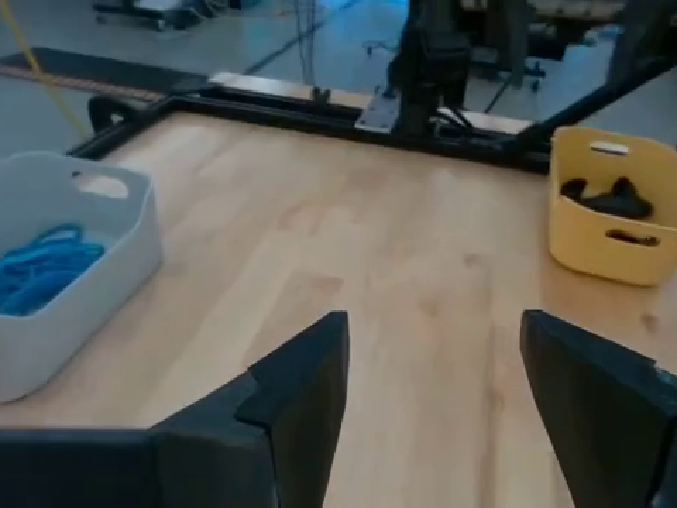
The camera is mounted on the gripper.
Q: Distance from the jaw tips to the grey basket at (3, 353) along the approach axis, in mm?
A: 148 millimeters
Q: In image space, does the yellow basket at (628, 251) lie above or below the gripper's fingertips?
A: above
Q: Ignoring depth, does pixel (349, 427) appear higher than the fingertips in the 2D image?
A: no
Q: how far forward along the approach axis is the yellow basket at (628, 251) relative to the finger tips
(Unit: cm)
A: 31 centimeters
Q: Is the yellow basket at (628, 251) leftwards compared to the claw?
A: no
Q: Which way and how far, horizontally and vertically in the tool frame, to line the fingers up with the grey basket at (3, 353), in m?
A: 0.25 meters to the left and 0.10 meters down
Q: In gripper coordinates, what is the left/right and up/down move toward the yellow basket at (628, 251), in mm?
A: 211 millimeters to the right and 85 millimeters down
